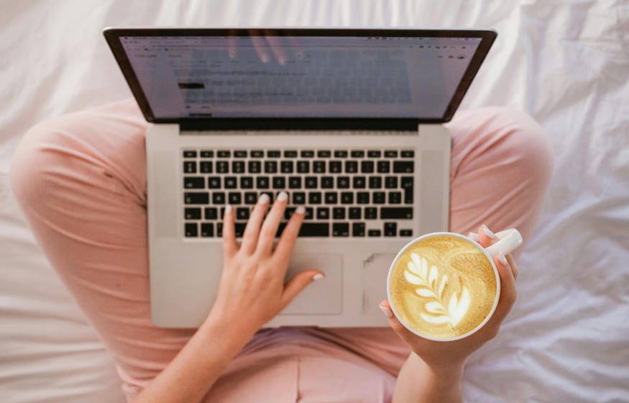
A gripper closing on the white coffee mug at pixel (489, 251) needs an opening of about 86 millimeters.
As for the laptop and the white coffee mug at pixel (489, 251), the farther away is the laptop.
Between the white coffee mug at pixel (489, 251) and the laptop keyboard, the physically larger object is the laptop keyboard.
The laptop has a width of 351 millimeters.
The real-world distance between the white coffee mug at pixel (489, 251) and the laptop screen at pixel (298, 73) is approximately 276 millimeters.
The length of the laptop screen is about 372 millimeters.
